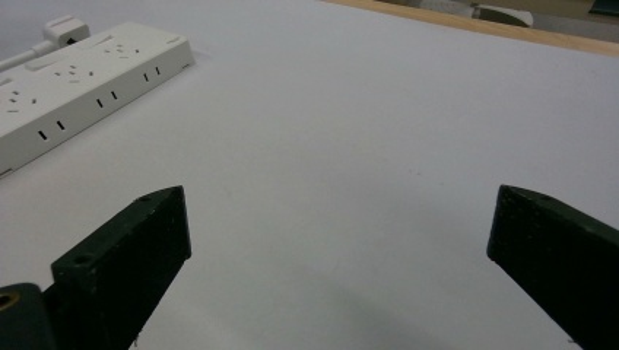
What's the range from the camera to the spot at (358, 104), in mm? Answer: About 246 mm
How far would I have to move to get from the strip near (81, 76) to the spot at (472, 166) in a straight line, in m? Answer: About 0.289 m
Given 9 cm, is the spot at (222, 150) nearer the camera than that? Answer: No
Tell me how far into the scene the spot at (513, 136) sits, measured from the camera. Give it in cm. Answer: About 21.6 cm
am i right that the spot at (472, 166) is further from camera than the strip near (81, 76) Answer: No
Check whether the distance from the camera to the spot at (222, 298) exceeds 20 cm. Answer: No
